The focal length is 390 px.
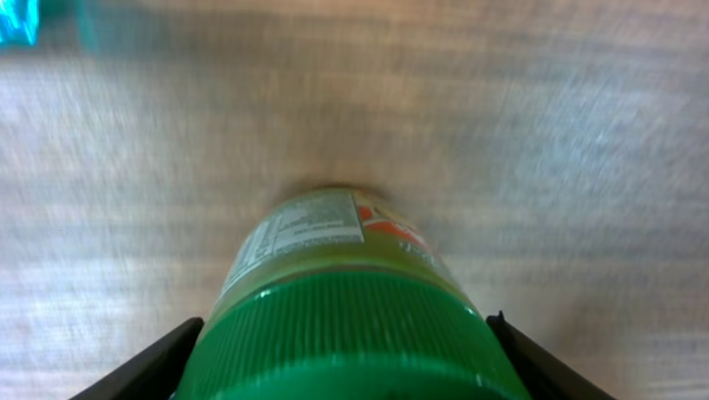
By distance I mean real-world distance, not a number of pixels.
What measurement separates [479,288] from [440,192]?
44 millimetres

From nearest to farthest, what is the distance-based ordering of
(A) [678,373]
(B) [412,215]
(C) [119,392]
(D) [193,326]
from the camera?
(C) [119,392] < (D) [193,326] < (B) [412,215] < (A) [678,373]

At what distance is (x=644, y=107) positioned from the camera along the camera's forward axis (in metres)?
0.14

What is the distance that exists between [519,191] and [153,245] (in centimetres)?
13.0

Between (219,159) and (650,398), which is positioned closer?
(219,159)

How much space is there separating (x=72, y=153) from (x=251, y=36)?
2.58 inches

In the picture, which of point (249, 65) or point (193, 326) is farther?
point (249, 65)

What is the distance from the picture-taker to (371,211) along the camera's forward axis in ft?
0.36

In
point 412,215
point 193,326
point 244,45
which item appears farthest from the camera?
point 412,215

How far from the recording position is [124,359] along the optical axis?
13.8 cm

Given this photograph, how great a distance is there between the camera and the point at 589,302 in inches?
6.34

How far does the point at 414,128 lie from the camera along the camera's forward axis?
129 mm

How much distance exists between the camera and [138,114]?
11.5cm

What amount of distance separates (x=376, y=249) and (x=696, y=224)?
154 mm

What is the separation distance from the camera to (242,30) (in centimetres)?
11.2

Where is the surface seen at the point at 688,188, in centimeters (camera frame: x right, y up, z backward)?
(13.2, 0.4, -15.2)

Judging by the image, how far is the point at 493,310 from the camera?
15.5 cm

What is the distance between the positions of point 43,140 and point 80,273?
0.04 metres

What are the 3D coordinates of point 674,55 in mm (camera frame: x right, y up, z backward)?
(112, 51, -135)

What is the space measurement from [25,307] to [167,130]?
80mm

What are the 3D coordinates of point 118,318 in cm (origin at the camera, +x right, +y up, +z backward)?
(-8.4, -4.2, -13.3)

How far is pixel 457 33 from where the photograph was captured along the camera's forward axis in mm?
122

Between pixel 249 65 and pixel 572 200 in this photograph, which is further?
pixel 572 200
